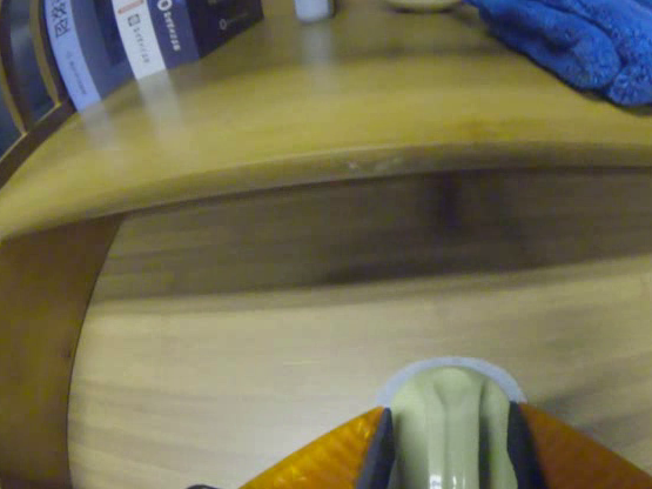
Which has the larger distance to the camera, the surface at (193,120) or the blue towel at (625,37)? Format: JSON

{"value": "surface at (193,120)"}

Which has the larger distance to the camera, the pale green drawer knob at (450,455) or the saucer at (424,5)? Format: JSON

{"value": "saucer"}

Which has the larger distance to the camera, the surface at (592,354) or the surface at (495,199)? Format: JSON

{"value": "surface at (495,199)"}

